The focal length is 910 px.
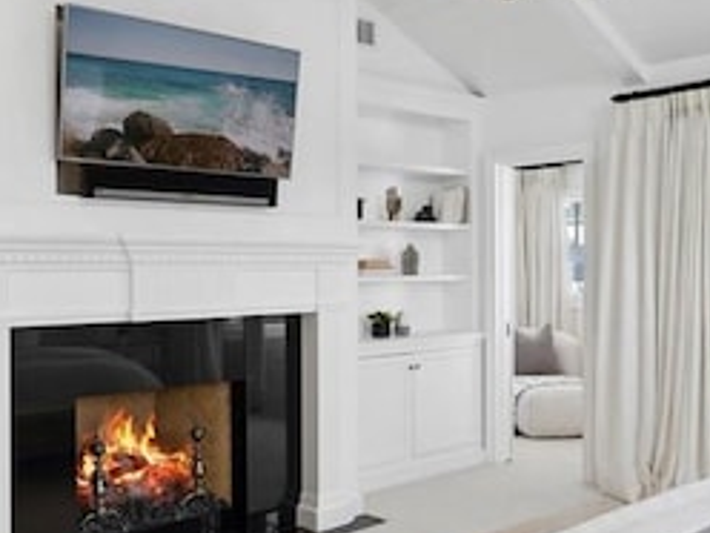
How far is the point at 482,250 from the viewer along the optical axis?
5905 mm

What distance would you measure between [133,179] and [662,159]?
2803mm

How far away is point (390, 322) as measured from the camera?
18.6 ft

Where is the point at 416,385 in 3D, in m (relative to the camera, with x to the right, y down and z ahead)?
(0.39, 0.72, 5.54)

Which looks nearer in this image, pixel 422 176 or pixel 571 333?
pixel 422 176

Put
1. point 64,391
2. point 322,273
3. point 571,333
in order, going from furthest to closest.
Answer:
point 571,333
point 322,273
point 64,391

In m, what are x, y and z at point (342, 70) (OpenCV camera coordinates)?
(-0.05, -1.02, 4.78)

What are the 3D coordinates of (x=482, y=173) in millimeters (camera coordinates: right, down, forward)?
(854, -612, 5931)

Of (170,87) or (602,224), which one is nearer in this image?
(170,87)

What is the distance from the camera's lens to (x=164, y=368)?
4218 mm

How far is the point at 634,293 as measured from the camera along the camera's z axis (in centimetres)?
507

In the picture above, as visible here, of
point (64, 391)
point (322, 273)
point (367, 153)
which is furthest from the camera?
point (367, 153)

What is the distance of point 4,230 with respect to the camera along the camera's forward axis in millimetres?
3753

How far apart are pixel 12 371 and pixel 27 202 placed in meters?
0.67

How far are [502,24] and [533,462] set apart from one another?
2821 mm

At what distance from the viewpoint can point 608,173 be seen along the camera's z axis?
16.9 ft

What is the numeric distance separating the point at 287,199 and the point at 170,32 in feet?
3.19

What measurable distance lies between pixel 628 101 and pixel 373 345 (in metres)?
2.04

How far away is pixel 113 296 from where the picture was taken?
3963 mm

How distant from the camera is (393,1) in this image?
213 inches

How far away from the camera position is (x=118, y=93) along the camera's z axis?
398 centimetres

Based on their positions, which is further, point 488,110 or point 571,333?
point 571,333

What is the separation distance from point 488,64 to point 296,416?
2.48 m
